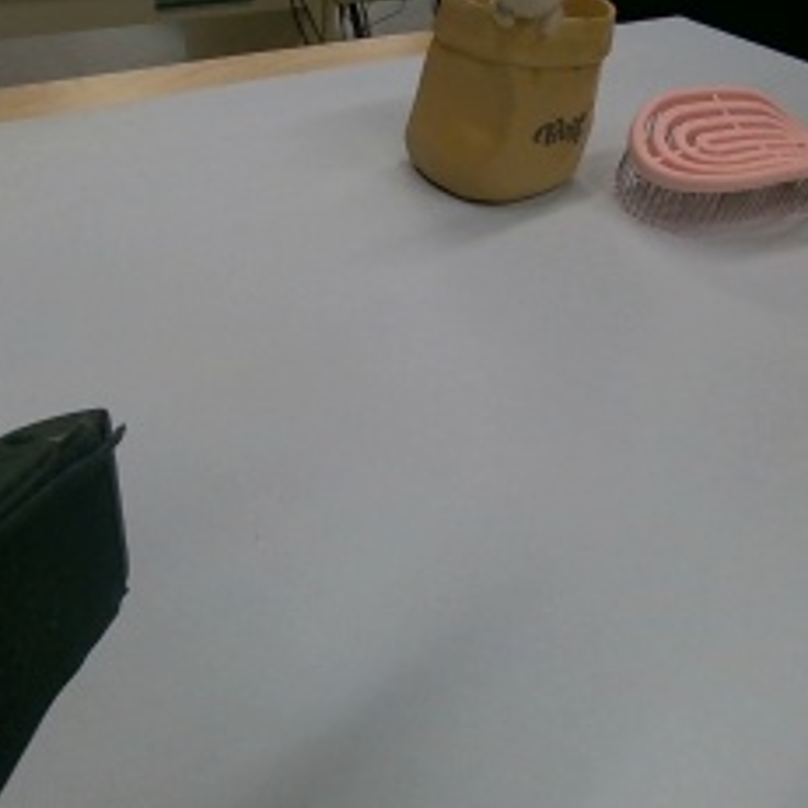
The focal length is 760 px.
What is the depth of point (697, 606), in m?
0.184
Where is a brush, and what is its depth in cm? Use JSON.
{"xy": [715, 152], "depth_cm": 34.3}
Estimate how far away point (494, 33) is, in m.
0.292
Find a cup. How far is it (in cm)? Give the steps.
Position in the image: (508, 92)
Opposite edges: (426, 63), (592, 104)
Span in pixels = √((592 - 426)² + (104 - 63)²) = 171 px
Real span ≈ 7.4 cm
Depth = focal length × real span / span in pixels = 760 × 7.4 / 171 = 32.9 cm
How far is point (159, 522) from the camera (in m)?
0.185
